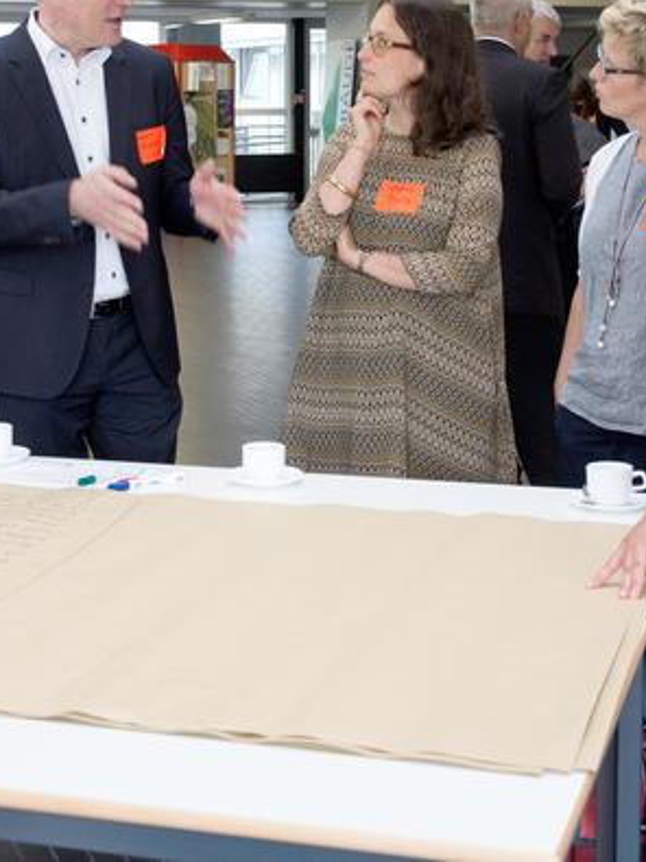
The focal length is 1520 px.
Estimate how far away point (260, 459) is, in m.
2.38
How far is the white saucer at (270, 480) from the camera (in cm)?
237.5
